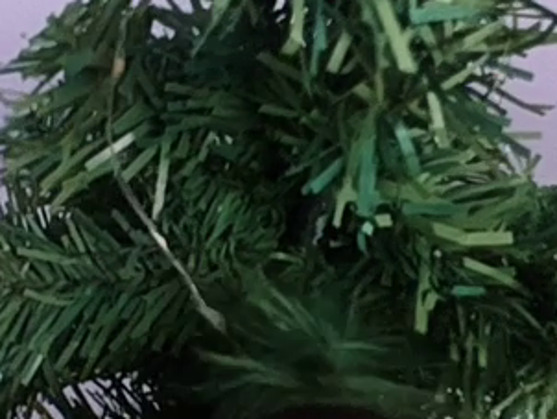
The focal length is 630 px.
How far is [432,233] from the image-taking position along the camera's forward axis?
117 mm

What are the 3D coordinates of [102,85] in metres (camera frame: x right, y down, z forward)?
(-0.034, -0.024, 0.117)

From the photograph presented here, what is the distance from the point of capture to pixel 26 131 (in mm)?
124

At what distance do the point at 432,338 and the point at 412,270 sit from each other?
0.014 meters

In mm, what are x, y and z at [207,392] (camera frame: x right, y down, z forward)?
(-15, 38, 126)

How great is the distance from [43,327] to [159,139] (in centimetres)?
5.0

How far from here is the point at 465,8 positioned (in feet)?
0.303

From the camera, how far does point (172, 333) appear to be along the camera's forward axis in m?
0.132

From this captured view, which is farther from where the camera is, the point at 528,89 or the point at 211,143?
the point at 528,89

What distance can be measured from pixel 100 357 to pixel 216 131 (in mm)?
56

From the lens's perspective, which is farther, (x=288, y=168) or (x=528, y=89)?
(x=528, y=89)

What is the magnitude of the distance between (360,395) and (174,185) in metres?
0.059

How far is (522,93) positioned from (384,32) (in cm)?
64.9

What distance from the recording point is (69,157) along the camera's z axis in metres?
0.118

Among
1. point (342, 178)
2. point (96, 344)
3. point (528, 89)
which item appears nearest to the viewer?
point (342, 178)

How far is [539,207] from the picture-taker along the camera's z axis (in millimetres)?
120

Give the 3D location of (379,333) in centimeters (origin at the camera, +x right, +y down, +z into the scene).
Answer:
(1.9, 2.4, 11.7)

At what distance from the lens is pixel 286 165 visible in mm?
125

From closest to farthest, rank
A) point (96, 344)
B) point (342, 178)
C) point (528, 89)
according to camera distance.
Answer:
1. point (342, 178)
2. point (96, 344)
3. point (528, 89)

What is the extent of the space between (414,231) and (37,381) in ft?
0.289

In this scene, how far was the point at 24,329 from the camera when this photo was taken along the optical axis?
0.133 m

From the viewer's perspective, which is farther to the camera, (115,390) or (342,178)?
(115,390)

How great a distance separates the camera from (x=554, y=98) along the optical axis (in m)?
0.641
